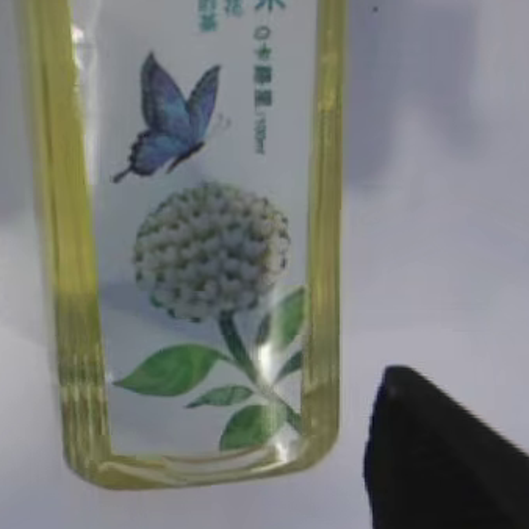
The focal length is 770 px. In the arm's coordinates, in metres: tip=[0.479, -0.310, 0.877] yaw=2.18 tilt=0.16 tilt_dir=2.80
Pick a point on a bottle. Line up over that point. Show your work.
Bottle: at (183, 8)
Going straight down, the gripper lands at: (140, 334)
Error right in the image ≈ 0.008 m
Error up in the image ≈ 0.058 m
Image right, in the arm's axes = (cos(yaw), sin(yaw)) = (cos(2.18), sin(2.18)) = (-0.572, 0.820)
Image up, in the arm's axes = (-sin(yaw), cos(yaw)) = (-0.820, -0.572)
Move = error right · image right + error up · image up = 0.008 · (-0.572, 0.820) + 0.058 · (-0.820, -0.572) = (-0.052, -0.027) m
New position = tip + move = (0.479, -0.310) + (-0.052, -0.027) = (0.427, -0.337) m
Length of the move = √((-0.052)² + (-0.027)²) = 0.059 m
Lined up to begin with (within 0.02 m)? 0.059 ≥ 0.02, so no
